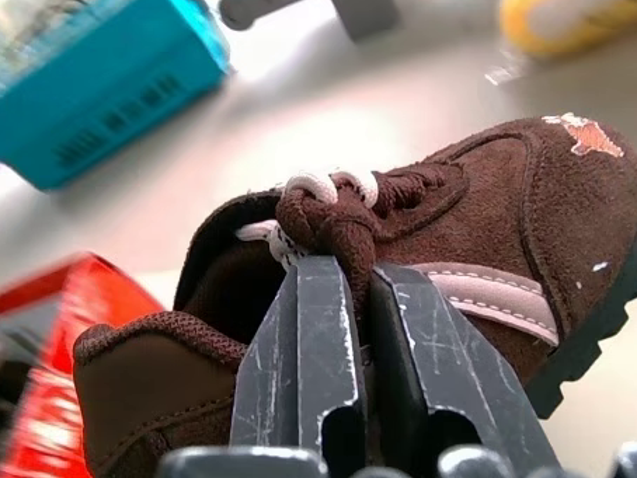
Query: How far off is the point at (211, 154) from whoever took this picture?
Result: 412 mm
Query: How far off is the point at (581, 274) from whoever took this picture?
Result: 112 mm
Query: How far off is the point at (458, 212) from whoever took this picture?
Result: 121 mm
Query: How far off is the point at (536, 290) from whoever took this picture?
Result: 110 mm
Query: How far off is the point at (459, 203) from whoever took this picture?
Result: 123 mm
